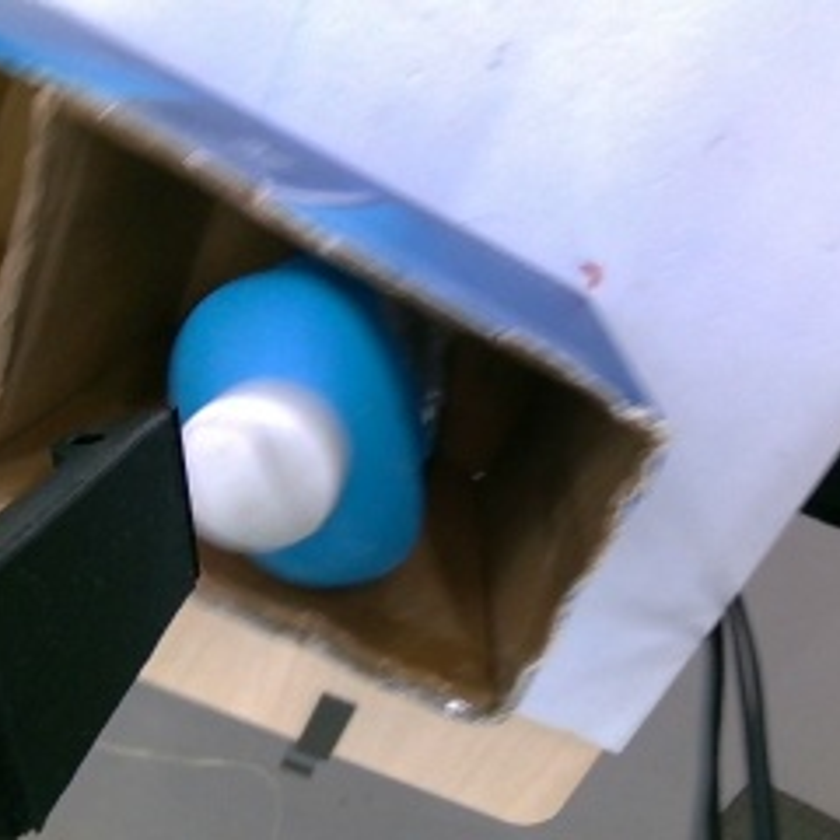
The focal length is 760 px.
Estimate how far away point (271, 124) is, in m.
0.30
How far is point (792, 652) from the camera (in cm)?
118.1
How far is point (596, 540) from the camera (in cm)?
19.0
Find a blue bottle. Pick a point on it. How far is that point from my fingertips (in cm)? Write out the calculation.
Where the fingertips would meet: at (541, 470), depth ~ 11.4 cm
Blue bottle: at (302, 446), depth ~ 14.4 cm
Ahead = object depth - fingertip depth = 14.4 - 11.4 = 3.0 cm
Right of the fingertips ~ -4.2 cm
Down from the fingertips ~ -0.3 cm
Straight-line distance = sqrt(ahead**2 + right**2 + down**2) = sqrt(3.0**2 + (-4.2)**2 + (-0.3)**2) = 5.2 cm
